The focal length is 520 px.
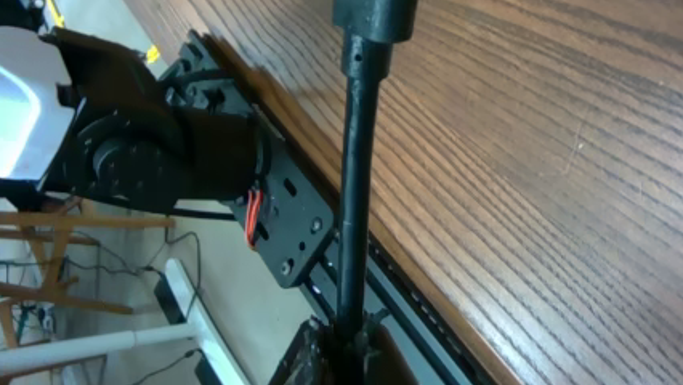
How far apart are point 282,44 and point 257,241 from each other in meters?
0.157

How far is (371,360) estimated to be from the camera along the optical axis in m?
0.077

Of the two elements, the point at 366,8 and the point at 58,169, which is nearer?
the point at 366,8

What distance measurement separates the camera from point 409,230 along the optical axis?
320mm

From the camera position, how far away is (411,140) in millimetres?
322

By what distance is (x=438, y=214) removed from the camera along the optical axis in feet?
1.007

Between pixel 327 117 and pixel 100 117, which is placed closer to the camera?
pixel 100 117

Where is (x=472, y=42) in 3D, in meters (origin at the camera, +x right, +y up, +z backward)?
(0.076, 0.087, -0.295)

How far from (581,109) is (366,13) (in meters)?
0.212

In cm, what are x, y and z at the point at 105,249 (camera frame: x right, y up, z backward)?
(-114.0, -27.1, -256.4)

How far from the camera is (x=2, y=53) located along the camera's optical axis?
24.0 centimetres

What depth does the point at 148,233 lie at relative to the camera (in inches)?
90.00

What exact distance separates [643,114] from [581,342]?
11.2 cm

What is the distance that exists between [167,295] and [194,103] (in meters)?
1.881

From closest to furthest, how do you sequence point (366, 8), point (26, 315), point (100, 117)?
1. point (366, 8)
2. point (100, 117)
3. point (26, 315)

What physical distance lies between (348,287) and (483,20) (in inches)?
9.62

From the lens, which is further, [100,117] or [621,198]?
[100,117]

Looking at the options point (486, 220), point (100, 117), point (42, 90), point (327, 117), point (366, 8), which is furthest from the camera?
point (327, 117)

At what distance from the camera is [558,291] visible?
25.9cm

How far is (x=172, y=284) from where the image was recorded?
6.906ft

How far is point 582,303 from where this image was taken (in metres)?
0.252

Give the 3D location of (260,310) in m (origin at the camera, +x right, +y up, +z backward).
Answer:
(-0.267, -0.389, -1.766)

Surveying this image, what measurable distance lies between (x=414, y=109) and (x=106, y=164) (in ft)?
0.583
